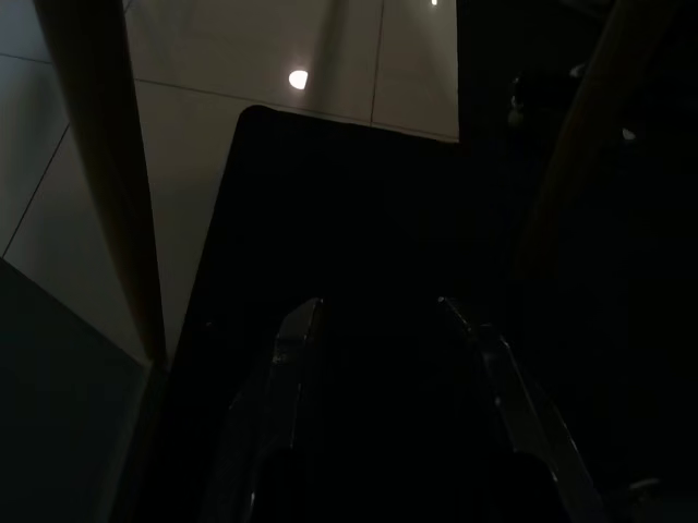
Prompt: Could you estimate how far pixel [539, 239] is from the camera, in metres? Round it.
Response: Measured from the camera, pixel [539, 239] is 0.70 m away.

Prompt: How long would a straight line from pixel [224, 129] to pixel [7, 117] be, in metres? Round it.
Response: In the real scene, pixel [224, 129] and pixel [7, 117] are separated by 0.42 m, point to point.

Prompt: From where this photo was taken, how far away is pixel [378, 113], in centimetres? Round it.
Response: In camera coordinates, pixel [378, 113] has a depth of 98 cm.

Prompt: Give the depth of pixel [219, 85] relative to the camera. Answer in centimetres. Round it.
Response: Pixel [219, 85] has a depth from the camera of 95 cm.

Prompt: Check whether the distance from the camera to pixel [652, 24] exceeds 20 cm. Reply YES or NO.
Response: YES.

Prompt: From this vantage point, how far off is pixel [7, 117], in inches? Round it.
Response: The z-distance from the camera to pixel [7, 117] is 33 in.

